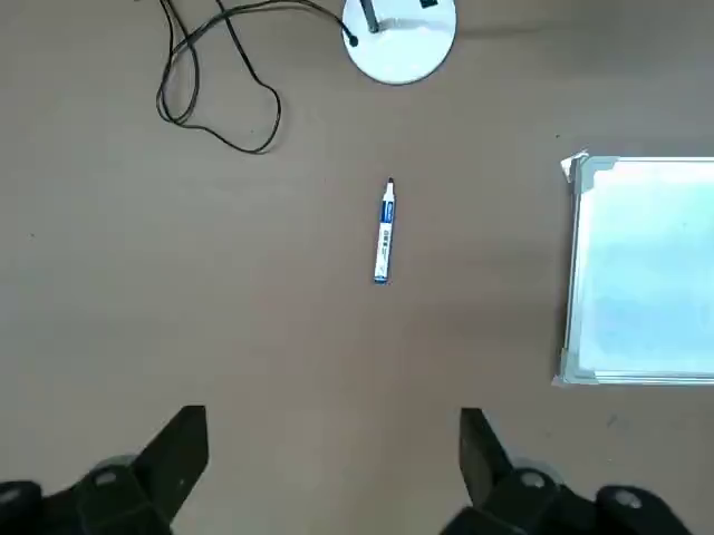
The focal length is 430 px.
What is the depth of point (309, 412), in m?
0.61
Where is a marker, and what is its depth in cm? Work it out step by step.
Location: (383, 234)
Edges: (380, 284), (391, 178)
Span in the image = sqrt((391 - 380)^2 + (284 - 178)^2) = 107 px
True span ≈ 13.7 cm
Depth = focal length * true span / span in the image = 430 * 13.7 / 107 = 55.1 cm
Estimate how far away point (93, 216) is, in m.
0.59
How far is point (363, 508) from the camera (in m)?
0.62
